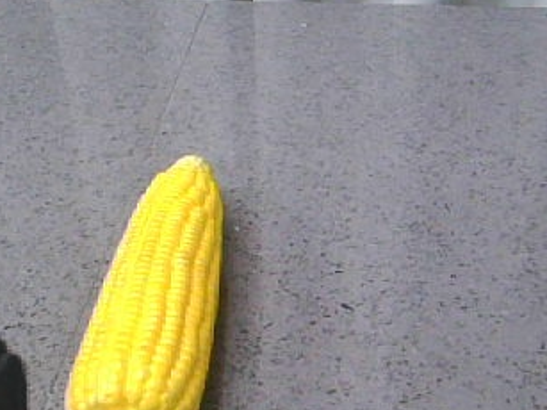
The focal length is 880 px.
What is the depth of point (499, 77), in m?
0.608
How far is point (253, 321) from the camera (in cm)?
40.7
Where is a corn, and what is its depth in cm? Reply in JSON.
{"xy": [136, 387], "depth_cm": 31.9}
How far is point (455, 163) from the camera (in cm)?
51.7
